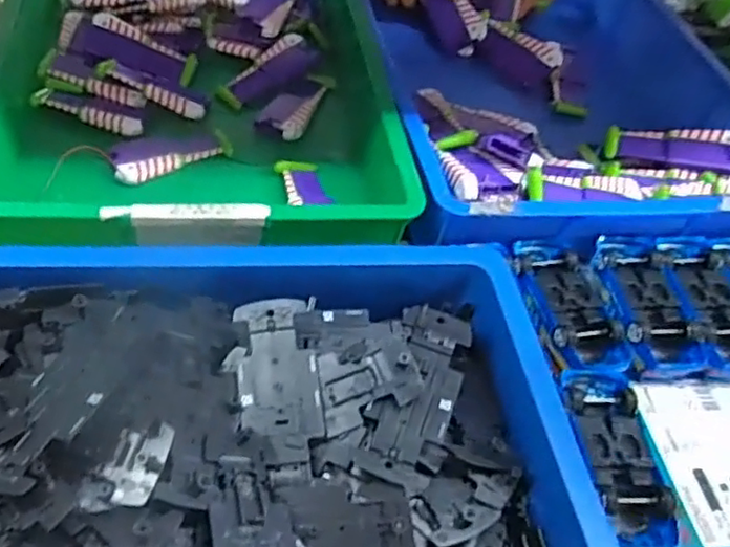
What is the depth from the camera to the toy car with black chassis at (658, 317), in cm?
55.5
